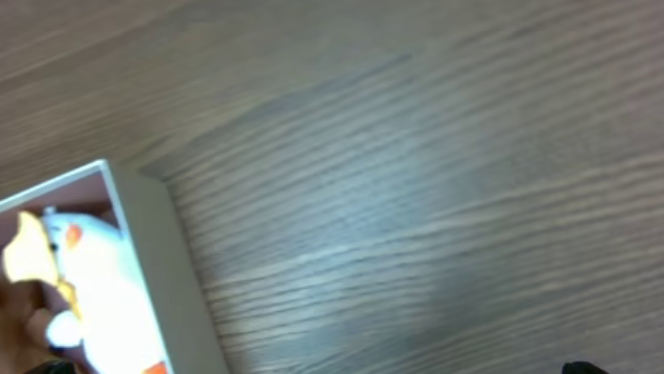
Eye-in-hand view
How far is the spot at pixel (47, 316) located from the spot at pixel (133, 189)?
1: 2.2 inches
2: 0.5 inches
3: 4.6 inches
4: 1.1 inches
3
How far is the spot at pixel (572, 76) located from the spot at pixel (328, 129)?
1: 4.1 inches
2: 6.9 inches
2
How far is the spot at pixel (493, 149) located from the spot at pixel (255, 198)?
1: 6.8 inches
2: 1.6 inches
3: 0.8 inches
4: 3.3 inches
1
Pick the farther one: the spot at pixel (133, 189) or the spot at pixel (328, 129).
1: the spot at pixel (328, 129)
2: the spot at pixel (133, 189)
1
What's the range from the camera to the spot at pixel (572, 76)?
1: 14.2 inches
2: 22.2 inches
1
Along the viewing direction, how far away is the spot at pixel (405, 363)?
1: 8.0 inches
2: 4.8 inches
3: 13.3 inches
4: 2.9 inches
3
